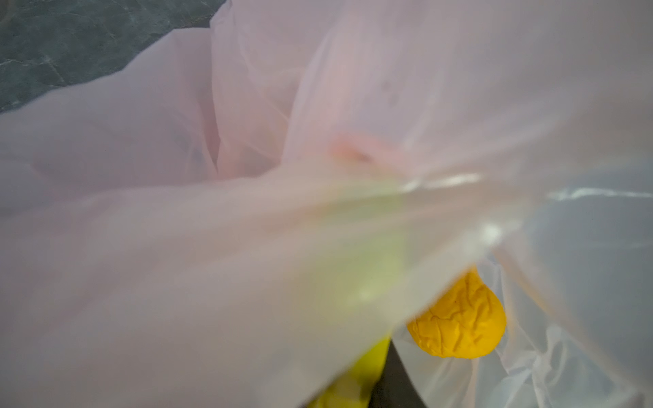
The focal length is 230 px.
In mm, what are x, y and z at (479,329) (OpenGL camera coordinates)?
(94, -74, -141)

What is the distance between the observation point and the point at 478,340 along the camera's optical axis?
0.140 m

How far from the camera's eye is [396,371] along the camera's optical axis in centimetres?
6.6

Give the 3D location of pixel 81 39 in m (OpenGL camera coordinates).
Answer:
(-0.209, 0.128, -0.193)

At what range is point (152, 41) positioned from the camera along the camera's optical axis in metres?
0.204

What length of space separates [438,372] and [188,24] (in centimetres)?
35.1

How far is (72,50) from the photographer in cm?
19.1

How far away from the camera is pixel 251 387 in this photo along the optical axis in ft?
0.383

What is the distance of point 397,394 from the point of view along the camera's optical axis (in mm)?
59

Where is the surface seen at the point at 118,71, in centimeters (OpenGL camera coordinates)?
(-18.1, 10.5, -19.8)

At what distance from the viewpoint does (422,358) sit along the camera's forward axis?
175mm

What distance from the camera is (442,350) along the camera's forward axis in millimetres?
140

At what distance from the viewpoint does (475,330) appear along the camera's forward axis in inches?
5.57
